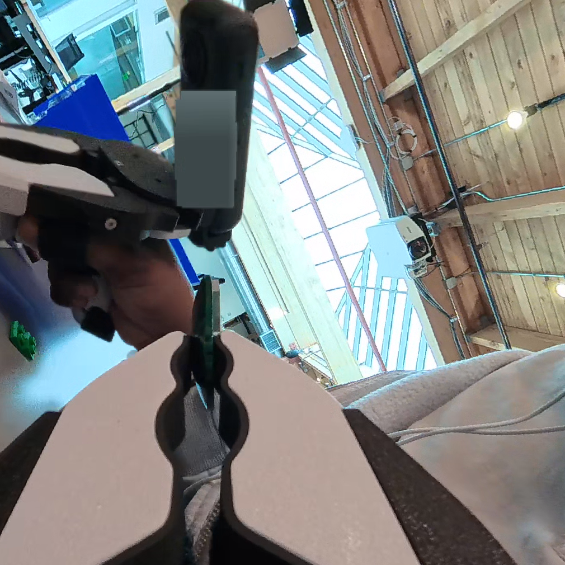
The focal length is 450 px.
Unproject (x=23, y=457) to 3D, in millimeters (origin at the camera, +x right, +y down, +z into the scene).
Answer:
(-48, 33, 72)

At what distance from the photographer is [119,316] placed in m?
0.266

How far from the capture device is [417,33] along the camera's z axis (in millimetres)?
4261

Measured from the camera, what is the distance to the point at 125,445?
7.8cm

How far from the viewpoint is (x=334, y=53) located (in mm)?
4416

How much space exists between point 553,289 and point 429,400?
4100mm

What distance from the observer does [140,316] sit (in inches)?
10.11

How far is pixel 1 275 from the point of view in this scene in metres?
0.240

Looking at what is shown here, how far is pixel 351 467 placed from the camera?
7.9 cm

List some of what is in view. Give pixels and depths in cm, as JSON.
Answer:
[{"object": "grey sweater", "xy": [508, 499], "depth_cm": 28.5}]

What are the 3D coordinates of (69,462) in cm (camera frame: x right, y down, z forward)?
(-3.9, 3.3, 7.2)

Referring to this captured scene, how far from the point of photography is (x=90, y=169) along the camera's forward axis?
0.823ft
